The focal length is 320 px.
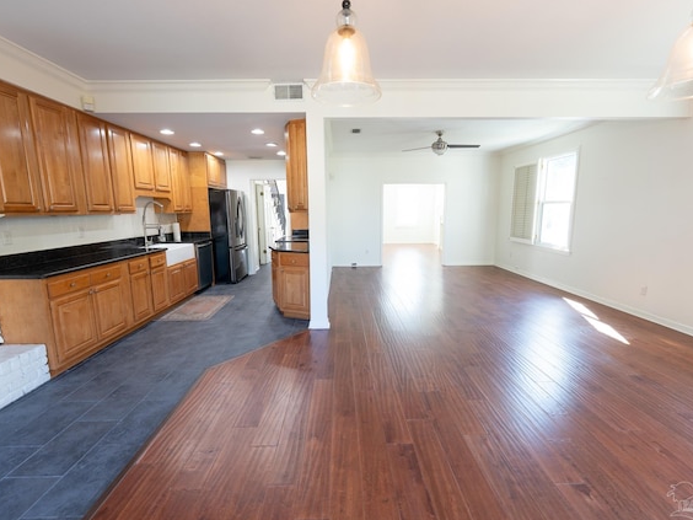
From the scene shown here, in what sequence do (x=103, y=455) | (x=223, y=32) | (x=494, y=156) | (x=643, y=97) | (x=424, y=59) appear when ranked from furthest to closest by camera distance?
(x=494, y=156)
(x=643, y=97)
(x=424, y=59)
(x=223, y=32)
(x=103, y=455)

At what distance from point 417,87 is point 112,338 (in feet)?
13.9

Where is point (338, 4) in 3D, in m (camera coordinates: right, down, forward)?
(-0.06, -1.70, 2.11)

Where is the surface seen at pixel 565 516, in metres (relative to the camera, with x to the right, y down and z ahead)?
(1.01, 1.18, 1.46)

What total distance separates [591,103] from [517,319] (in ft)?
8.51

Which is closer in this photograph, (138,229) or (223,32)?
(223,32)

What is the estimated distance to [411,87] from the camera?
341 cm

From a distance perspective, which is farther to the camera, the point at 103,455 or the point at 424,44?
the point at 424,44

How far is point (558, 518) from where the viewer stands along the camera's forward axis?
145cm

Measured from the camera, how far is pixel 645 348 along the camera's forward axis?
319 cm

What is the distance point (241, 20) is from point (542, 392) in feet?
11.8

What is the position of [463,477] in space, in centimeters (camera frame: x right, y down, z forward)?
(62, 115, 168)

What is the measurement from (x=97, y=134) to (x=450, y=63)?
389 cm

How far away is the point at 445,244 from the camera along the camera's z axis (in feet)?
25.3

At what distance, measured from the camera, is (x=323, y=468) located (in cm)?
173

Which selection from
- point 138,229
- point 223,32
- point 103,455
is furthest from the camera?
point 138,229

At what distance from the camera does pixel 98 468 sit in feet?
5.72

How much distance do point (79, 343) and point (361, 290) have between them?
3835mm

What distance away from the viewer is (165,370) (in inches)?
112

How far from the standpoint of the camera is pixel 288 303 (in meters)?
4.14

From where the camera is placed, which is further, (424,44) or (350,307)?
(350,307)

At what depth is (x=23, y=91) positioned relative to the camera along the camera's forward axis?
2741mm

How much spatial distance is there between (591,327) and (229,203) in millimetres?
5742
